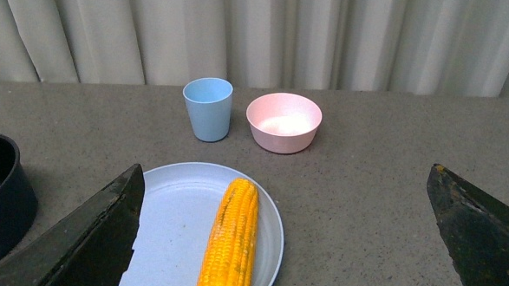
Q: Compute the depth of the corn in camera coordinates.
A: 32.3 centimetres
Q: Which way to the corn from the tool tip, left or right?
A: left
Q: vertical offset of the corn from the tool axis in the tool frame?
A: down: 22.8 centimetres
